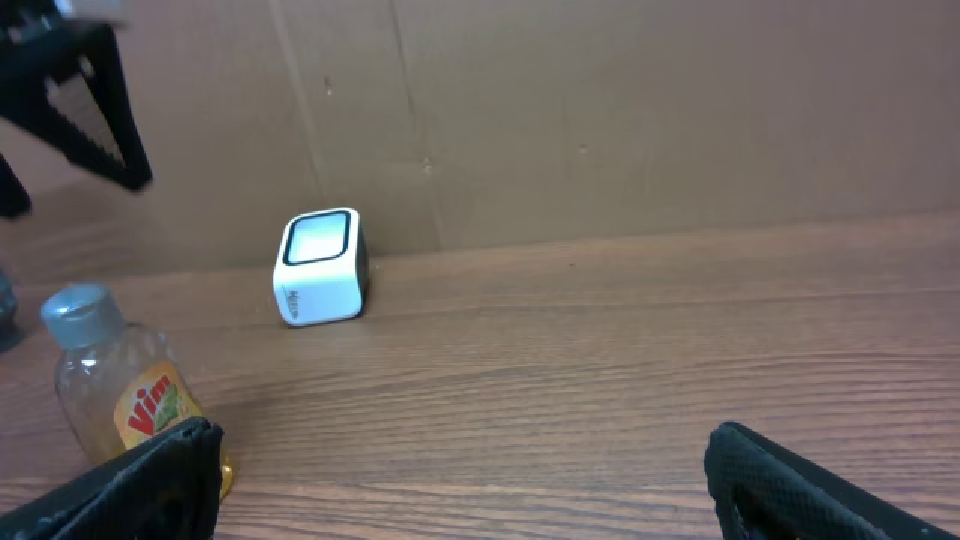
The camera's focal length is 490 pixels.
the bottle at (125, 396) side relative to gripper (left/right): left
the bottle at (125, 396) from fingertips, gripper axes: left 19.6 cm, then down 10.5 cm, then forward 14.1 cm
